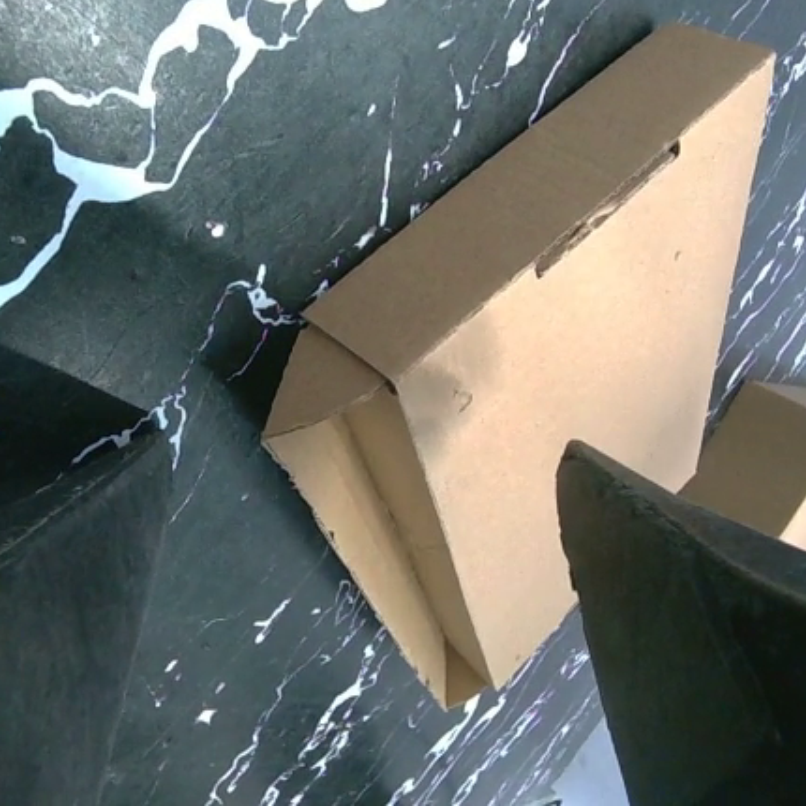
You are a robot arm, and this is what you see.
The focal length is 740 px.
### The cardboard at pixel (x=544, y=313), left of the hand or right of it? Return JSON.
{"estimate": "right"}

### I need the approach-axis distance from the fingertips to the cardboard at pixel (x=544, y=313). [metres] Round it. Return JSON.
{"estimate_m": 0.03}

